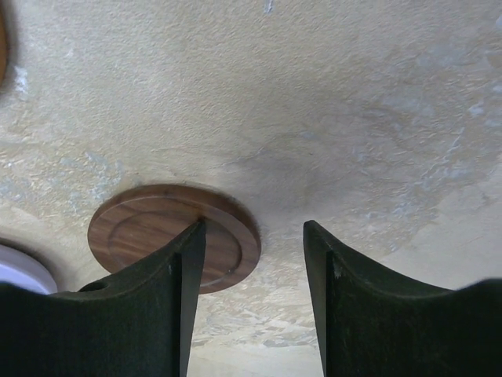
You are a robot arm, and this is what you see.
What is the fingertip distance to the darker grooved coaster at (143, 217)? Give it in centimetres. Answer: 5.3
